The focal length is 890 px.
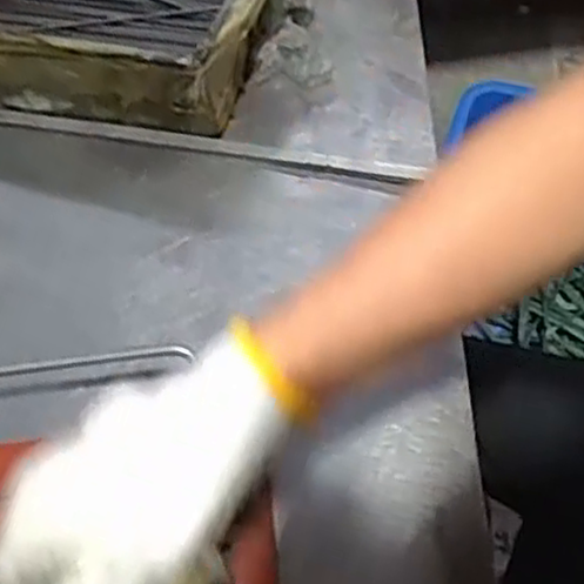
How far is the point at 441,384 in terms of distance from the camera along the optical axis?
1.601 ft

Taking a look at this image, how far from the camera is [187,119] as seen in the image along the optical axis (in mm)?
574

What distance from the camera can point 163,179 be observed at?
577 millimetres

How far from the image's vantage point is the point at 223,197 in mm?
564

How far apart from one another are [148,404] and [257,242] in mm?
221

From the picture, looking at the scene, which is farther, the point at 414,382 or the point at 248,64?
the point at 248,64

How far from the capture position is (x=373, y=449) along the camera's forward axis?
47.4 cm

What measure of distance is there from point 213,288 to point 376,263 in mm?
190

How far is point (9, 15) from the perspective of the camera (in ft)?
2.113

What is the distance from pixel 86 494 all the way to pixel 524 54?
1351 millimetres

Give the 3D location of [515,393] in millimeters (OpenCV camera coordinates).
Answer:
(158, 71, 614)

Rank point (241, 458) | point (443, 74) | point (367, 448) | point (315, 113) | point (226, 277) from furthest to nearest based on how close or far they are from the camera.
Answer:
1. point (443, 74)
2. point (315, 113)
3. point (226, 277)
4. point (367, 448)
5. point (241, 458)

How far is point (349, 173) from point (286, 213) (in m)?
0.048

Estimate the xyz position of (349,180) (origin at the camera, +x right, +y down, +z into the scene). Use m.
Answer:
(0.037, -0.071, 0.559)

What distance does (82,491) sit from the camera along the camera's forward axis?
328 mm

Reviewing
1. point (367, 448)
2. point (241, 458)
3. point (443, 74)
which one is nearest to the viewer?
point (241, 458)

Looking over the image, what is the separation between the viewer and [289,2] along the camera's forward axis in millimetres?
604

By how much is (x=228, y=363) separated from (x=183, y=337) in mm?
194

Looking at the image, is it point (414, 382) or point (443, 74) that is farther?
point (443, 74)

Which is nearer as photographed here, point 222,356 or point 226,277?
point 222,356

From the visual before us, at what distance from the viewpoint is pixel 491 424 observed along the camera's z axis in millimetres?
609

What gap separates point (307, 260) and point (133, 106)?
0.514ft

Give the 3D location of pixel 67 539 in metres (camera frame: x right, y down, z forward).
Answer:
(-0.079, 0.088, 0.322)
